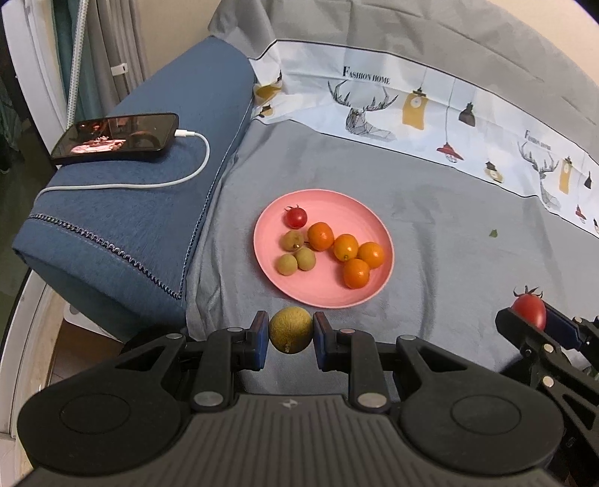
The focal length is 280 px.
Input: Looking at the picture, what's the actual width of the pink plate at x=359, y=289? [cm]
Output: Approximately 20.0 cm.
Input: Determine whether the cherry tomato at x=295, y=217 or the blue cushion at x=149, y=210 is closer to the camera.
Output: The blue cushion.
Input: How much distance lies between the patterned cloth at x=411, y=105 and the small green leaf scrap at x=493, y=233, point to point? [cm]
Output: Approximately 39.3 cm.
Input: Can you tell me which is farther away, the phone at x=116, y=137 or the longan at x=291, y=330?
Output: The phone.
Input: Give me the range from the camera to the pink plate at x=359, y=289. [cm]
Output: Approximately 36.7 cm.
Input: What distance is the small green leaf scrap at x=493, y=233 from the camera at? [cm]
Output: Approximately 46.4 cm.
